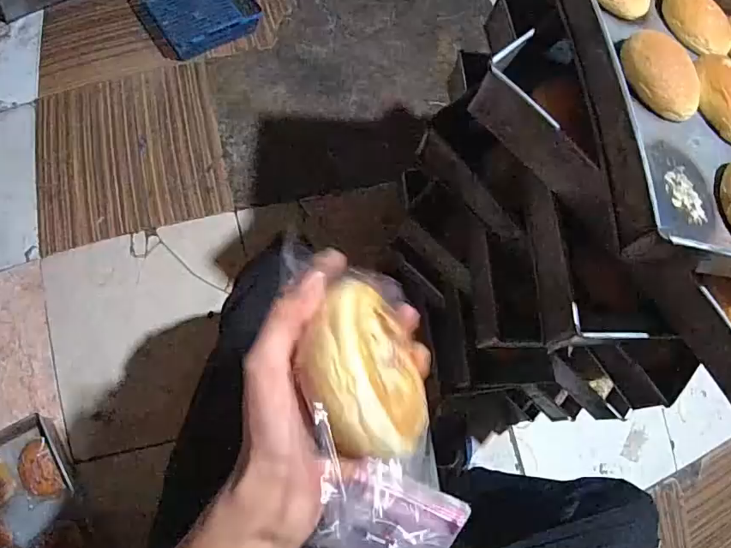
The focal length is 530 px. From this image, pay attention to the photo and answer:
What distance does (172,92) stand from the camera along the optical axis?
1025mm

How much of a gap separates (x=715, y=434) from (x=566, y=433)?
1.487 feet

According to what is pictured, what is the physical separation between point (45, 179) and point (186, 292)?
1.303 feet

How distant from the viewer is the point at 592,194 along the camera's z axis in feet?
1.395

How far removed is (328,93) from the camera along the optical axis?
1091 millimetres

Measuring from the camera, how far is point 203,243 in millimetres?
936

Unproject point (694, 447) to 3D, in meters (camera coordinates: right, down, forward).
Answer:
(0.770, 0.376, 0.994)

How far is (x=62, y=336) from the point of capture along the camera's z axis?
2.731ft

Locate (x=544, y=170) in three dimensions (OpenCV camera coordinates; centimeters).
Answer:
(15.8, -9.4, 44.3)

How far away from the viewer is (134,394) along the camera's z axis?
32.76 inches

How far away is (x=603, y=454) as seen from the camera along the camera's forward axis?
0.960m

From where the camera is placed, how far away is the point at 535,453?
935mm

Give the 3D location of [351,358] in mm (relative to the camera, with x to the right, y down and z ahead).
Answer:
(-6, 38, 234)

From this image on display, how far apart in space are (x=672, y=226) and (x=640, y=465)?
32.13 inches

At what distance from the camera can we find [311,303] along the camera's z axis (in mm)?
256
